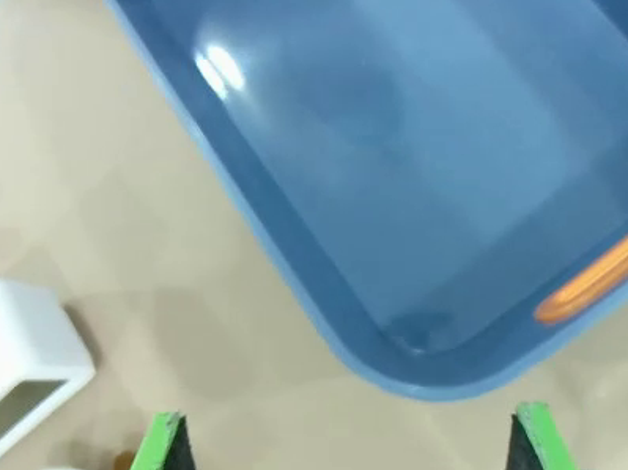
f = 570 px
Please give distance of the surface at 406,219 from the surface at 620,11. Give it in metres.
around 0.150 m
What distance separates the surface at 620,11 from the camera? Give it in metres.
around 0.236 m
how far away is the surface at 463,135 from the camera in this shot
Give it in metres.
around 0.257 m
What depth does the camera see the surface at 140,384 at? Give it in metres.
around 0.269 m
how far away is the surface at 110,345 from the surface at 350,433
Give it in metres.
around 0.128 m
